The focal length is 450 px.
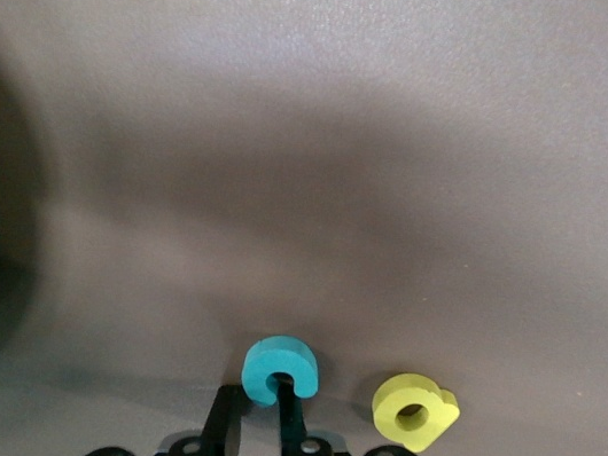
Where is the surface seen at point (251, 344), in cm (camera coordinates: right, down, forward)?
(-1.7, 3.9, 14.6)

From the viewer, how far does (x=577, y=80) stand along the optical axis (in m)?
0.118

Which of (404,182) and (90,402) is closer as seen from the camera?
(404,182)

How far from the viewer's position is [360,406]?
154 millimetres

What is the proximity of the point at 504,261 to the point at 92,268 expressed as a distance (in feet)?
0.416

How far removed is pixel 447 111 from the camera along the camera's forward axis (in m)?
0.121

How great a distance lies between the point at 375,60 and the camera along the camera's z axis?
11.7 centimetres

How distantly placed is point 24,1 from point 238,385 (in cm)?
12.9

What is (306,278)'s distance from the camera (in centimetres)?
13.8

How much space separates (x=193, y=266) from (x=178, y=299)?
0.52 inches

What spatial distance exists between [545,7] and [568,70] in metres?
0.017

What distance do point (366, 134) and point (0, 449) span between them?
178 millimetres

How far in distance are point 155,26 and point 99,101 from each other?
0.083ft

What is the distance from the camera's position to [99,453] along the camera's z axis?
0.350ft

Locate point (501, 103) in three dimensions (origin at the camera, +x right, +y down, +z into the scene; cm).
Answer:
(5.2, -3.3, 12.0)

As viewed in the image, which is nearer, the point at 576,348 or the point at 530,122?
the point at 530,122

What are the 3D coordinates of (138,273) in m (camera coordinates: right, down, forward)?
(-0.052, 0.014, 0.137)

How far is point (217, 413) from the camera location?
0.137 meters

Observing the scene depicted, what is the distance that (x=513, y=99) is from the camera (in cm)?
12.0

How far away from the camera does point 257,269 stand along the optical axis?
13.7cm

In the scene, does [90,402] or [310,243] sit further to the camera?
[90,402]
